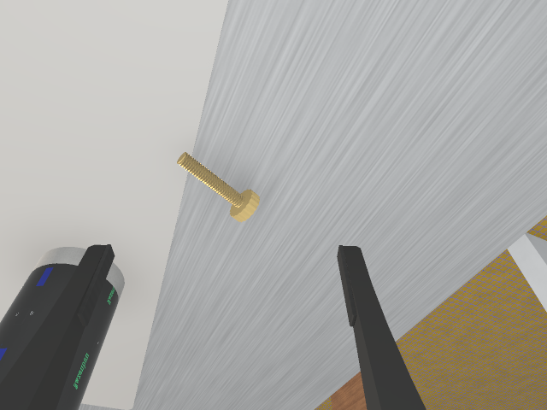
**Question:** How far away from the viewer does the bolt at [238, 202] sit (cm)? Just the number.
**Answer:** 22.4

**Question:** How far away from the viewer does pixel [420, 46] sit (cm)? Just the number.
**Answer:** 18.3

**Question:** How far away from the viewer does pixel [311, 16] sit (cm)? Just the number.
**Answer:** 17.5

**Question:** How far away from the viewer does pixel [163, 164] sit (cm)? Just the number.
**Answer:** 22.3

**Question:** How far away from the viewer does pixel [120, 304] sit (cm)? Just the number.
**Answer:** 30.6

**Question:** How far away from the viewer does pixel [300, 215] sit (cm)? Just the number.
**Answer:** 24.9

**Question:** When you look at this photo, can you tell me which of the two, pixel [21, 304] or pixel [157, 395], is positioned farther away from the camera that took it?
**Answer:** pixel [157, 395]

